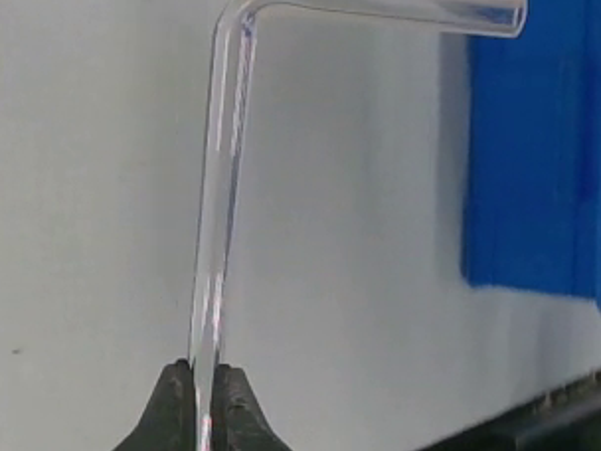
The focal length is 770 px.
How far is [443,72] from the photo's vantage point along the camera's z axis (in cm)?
45.5

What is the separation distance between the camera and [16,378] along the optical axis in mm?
263

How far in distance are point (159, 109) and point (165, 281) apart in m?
0.069

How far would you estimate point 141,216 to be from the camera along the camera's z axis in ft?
0.984

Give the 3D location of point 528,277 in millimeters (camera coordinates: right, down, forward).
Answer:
(129, 31, 457)

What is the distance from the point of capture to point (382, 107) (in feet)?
1.357

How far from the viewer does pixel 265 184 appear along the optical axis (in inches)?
13.84

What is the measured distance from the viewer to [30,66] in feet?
0.856

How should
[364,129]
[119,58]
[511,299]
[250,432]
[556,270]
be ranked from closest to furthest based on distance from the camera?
[250,432] → [119,58] → [364,129] → [556,270] → [511,299]

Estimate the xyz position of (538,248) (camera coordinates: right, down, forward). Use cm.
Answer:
(13.3, 1.4, 45.2)

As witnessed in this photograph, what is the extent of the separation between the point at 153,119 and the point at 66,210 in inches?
2.07

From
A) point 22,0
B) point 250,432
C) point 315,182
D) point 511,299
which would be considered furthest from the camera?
point 511,299

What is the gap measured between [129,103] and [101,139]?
0.019m

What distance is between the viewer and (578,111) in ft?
1.414

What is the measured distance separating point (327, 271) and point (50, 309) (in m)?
0.156

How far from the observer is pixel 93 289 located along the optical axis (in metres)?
0.285

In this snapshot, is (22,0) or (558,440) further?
(558,440)

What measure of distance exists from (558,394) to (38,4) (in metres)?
0.500

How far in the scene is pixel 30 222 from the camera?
264 mm

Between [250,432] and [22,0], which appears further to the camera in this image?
[22,0]

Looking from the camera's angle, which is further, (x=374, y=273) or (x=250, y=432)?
(x=374, y=273)

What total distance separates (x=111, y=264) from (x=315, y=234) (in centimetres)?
11.9

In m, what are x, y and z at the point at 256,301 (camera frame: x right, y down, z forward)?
(-0.021, 0.035, 0.352)
